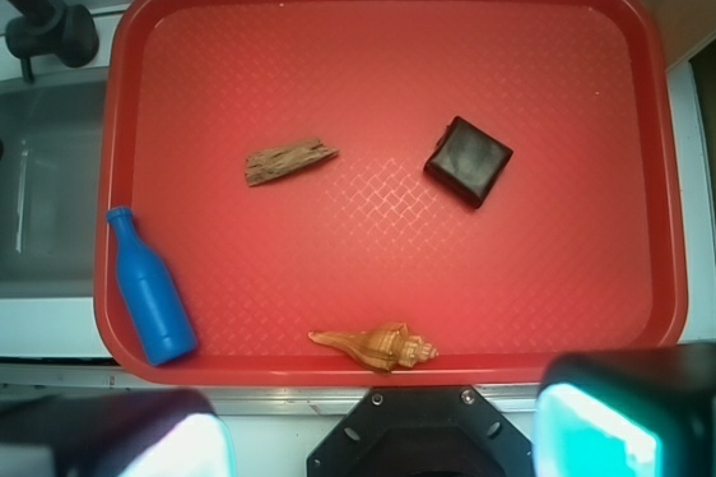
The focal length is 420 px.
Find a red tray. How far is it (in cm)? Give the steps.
Pixel: (381, 33)
Edge pixels: (100, 177), (677, 177)
Apparent size = 677 - 100 = 577 px
Physical size ≈ 43.2 cm
Distance from the camera = focal length * physical size / apparent size = 420 * 43.2 / 577 = 31.4 cm
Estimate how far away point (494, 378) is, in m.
0.285
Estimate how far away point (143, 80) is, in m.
0.318
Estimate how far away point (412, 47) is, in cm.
32.7
